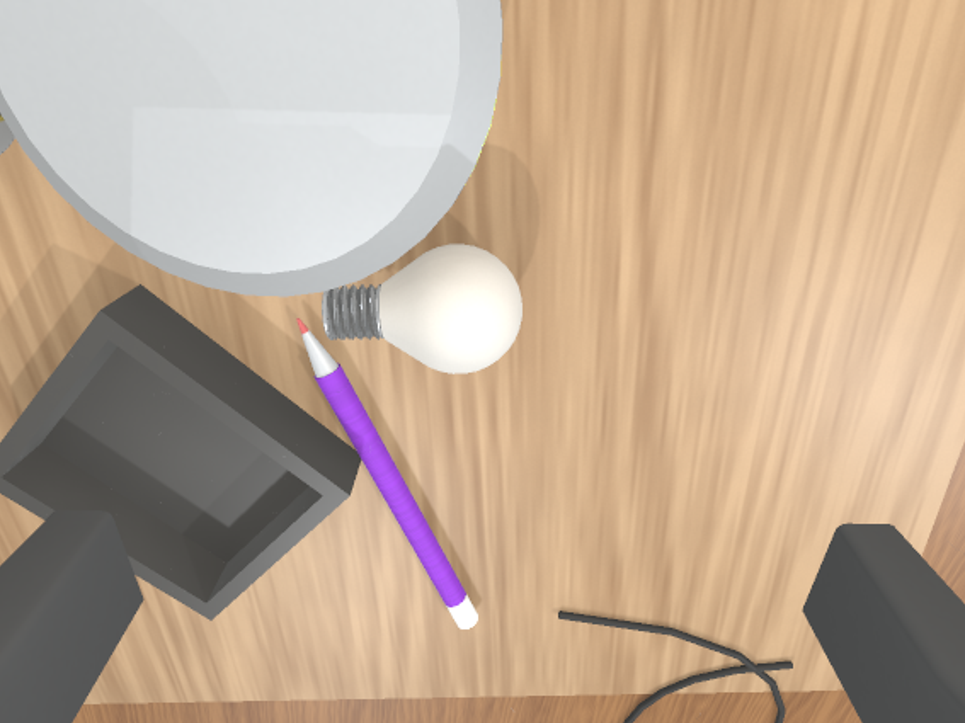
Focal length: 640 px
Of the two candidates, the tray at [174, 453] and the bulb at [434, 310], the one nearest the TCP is the bulb.
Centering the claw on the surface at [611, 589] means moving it 0.06m to the right and 0.15m down.
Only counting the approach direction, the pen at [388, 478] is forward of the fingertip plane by 0.12m.
